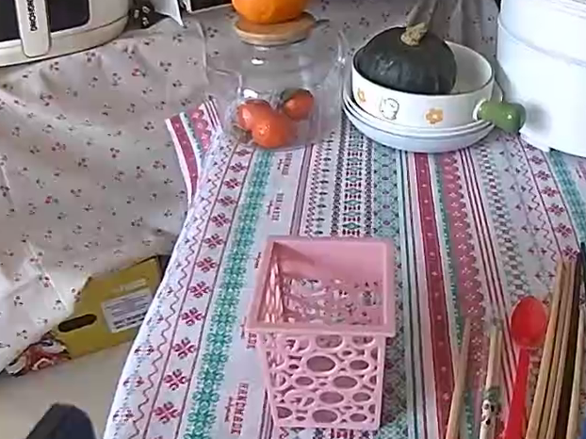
Operator: If you traced a finger across the picture starting from its left side, would it hit the squash at x=402, y=61 after the red spoon at x=518, y=380?
A) no
B) yes
Robot: A
Operator: Is a left pan the correct fix for the squash at x=402, y=61 being off-centre?
A) yes
B) no
Robot: B
Operator: Towing the squash at x=402, y=61 and the red spoon at x=518, y=380 away from the lens together, is the squash at x=402, y=61 the trailing one?
A) no
B) yes
Robot: A
Operator: Suppose the image is mirrored top-to-bottom; is the squash at x=402, y=61 then positioned lower in it than the red spoon at x=518, y=380?
A) no
B) yes
Robot: B
